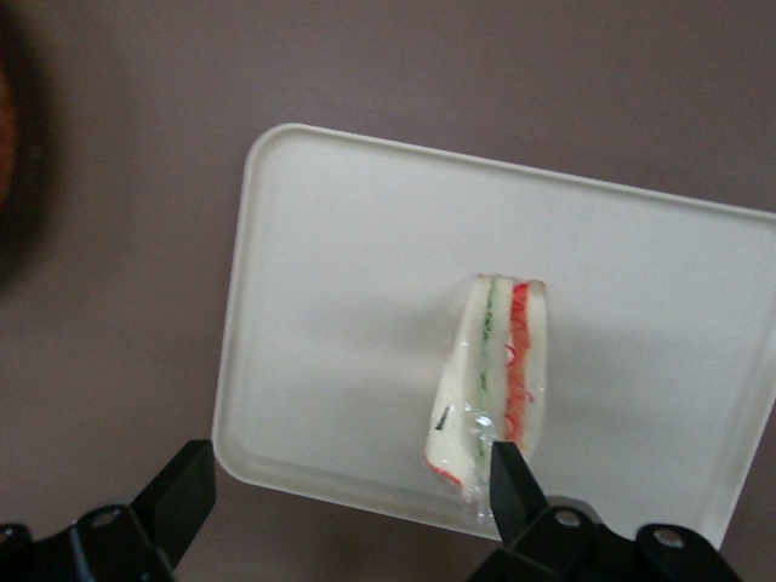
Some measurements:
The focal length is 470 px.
Operator: Work out how long the wedge is. Measure in m. Answer in a sentence.
Robot: I'd put the wedge at 0.146m.
Operator: Tell me if the wedge would slide into a 0.17m opening without touching the sides.
Robot: yep
Operator: Give the 3D distance separating the cream tray seen at (341,304) and the wedge seen at (496,380). Measure in m. Tell me briefly.
Robot: 0.120m
Operator: The cream tray is how far from the camera, in m? Tell me briefly.
Robot: About 0.336m from the camera.
